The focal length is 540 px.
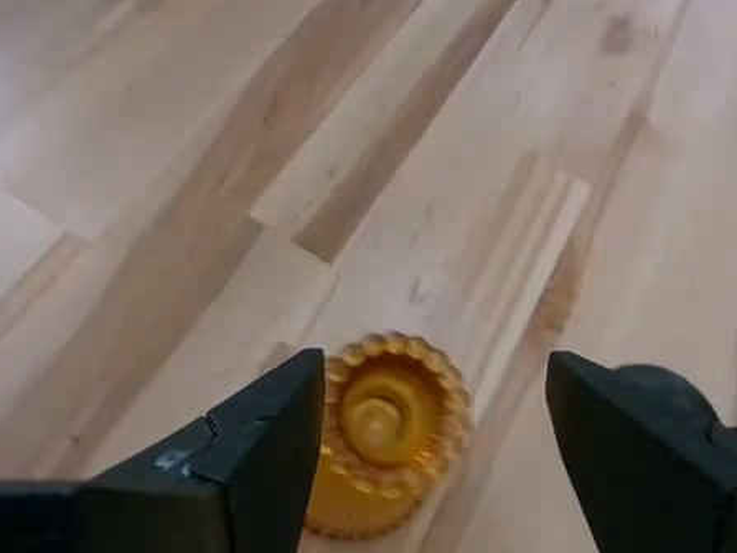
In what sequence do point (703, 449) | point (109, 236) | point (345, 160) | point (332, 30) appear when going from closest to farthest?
1. point (703, 449)
2. point (109, 236)
3. point (345, 160)
4. point (332, 30)

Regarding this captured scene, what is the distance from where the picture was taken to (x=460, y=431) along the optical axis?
0.13 m

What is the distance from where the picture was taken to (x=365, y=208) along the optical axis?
0.26 meters

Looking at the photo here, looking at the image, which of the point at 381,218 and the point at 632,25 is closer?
the point at 381,218

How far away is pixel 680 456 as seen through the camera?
0.202ft

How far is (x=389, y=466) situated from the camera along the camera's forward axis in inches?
5.09

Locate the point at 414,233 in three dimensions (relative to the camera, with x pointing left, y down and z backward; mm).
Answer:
(-22, -20, -254)

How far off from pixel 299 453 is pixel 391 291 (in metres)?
0.16

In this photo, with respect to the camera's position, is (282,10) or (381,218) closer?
(381,218)

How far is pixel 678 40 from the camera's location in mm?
328

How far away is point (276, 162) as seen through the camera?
0.26 m

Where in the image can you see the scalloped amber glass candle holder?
[381,434]

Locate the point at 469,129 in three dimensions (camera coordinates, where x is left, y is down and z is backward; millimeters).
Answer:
(-53, -77, -280)

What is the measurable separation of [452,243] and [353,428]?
14.1 cm

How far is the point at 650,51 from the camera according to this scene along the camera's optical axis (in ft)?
1.05

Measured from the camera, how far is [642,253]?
0.886 ft

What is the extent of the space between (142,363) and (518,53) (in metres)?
0.26

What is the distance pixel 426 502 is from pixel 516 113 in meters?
0.20
